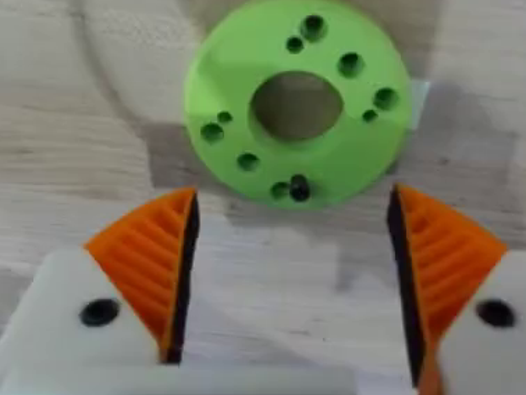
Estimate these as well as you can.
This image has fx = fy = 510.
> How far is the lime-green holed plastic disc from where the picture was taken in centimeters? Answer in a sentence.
I'd estimate 18.3 cm.
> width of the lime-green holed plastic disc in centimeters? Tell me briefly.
The lime-green holed plastic disc: about 8.7 cm.
